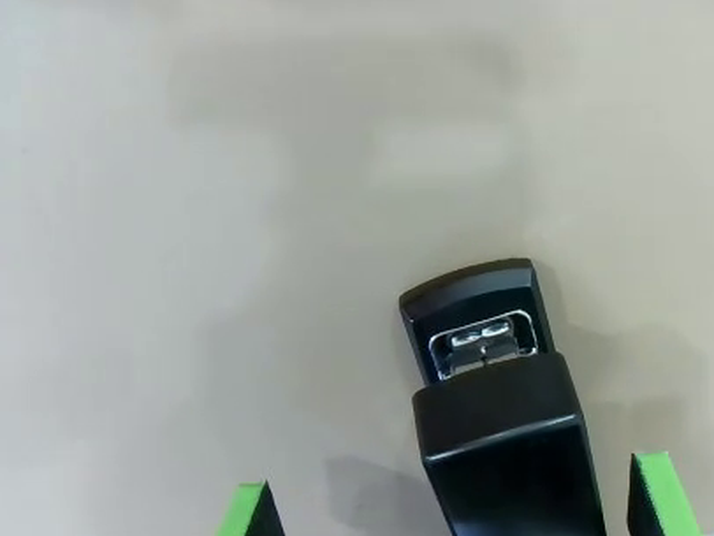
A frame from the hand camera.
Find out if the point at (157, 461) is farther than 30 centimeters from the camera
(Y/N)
N
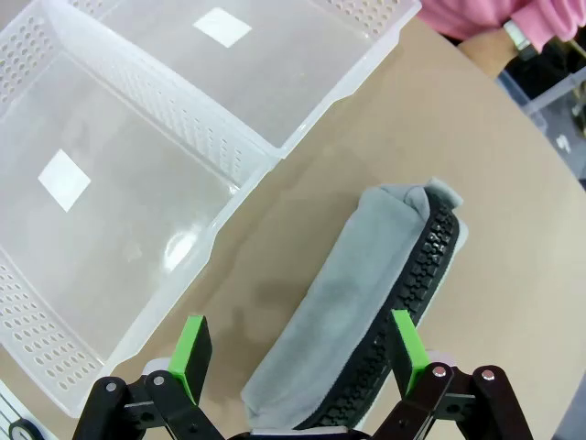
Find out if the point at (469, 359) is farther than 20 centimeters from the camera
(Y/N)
Y
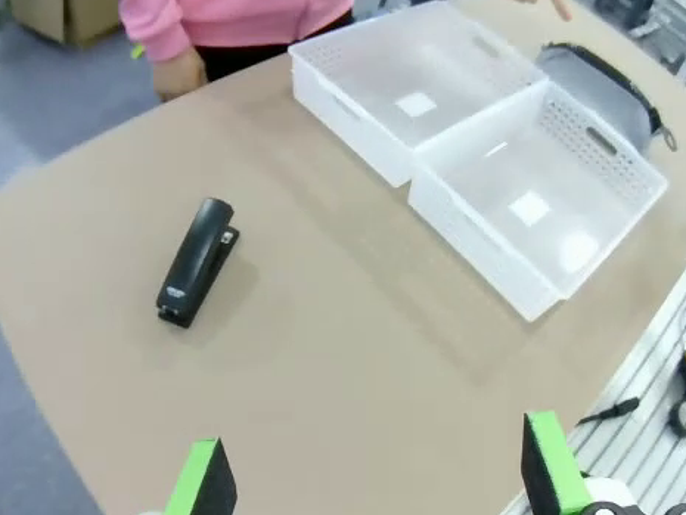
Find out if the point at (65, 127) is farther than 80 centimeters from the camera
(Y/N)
Y
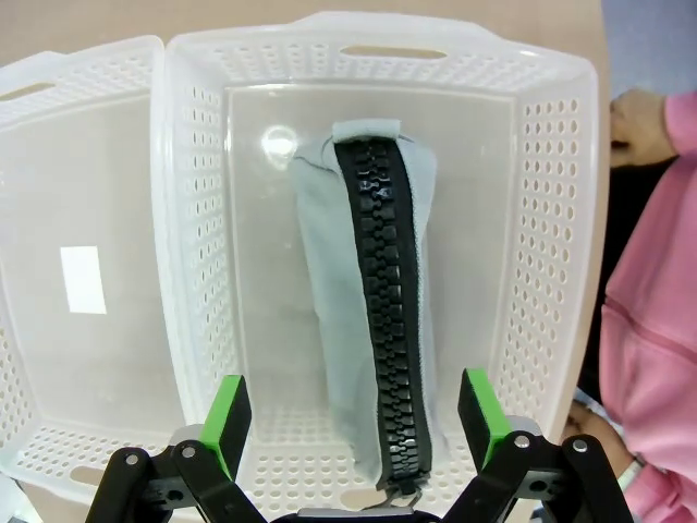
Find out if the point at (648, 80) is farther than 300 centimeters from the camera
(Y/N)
N
